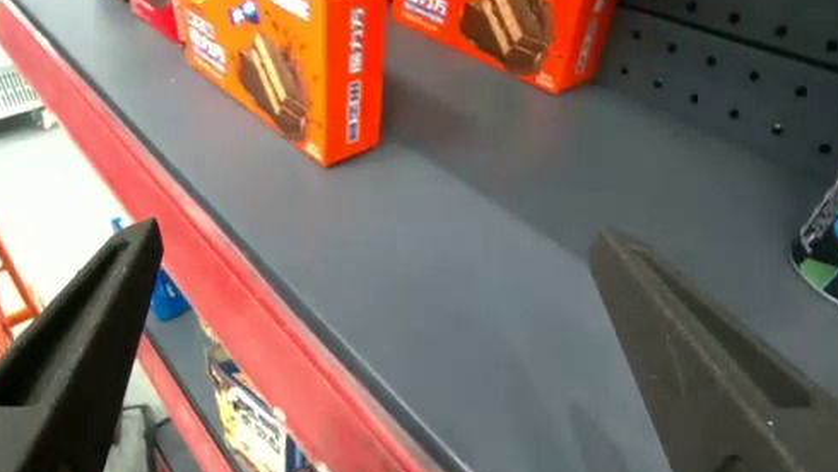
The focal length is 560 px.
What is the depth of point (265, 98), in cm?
36.5
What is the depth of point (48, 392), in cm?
7.8
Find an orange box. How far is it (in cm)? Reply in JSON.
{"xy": [519, 5], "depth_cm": 41.2}
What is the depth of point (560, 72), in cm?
41.1
